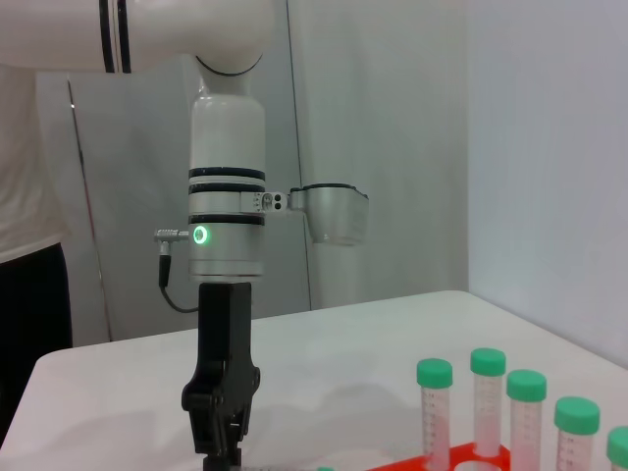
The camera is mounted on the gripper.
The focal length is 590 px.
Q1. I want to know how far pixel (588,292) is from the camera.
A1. Approximately 0.770 metres

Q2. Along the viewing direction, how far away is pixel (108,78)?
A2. Approximately 2.035 metres

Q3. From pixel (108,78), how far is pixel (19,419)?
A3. Approximately 1.615 metres

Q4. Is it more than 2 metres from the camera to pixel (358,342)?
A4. No

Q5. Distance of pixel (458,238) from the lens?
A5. Approximately 1.147 metres

